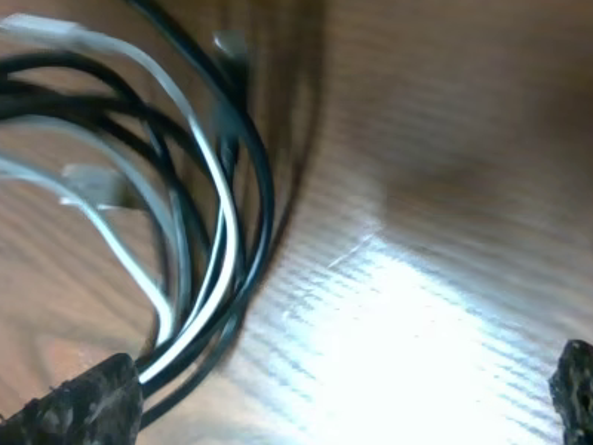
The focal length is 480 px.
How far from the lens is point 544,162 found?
117mm

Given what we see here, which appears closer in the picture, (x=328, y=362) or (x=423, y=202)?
(x=423, y=202)

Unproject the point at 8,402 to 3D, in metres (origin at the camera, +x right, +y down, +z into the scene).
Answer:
(-0.152, 0.095, 0.265)

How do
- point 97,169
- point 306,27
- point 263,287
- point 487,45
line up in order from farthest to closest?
point 97,169 → point 263,287 → point 306,27 → point 487,45

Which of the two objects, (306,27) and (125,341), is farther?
(125,341)

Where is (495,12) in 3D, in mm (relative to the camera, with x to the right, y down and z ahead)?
(51, -54, 119)

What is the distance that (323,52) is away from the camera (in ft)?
0.477

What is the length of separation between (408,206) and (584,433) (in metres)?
0.073

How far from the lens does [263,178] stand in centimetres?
15.9

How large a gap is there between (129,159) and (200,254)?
48mm

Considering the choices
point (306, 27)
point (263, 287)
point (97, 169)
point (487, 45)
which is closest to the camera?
point (487, 45)

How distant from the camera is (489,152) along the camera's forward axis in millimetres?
124

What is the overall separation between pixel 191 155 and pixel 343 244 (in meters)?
0.067

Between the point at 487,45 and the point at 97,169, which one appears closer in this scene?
the point at 487,45

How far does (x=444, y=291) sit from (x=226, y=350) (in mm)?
87

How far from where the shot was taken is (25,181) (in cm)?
23.2

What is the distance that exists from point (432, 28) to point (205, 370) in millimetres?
144

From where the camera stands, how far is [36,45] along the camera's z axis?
0.216 m

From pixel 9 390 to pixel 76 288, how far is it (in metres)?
0.088

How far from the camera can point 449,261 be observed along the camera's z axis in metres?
0.133

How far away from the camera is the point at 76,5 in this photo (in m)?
0.199

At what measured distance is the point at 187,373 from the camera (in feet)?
0.632

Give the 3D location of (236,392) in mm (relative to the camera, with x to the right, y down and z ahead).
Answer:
(-22, 63, 181)
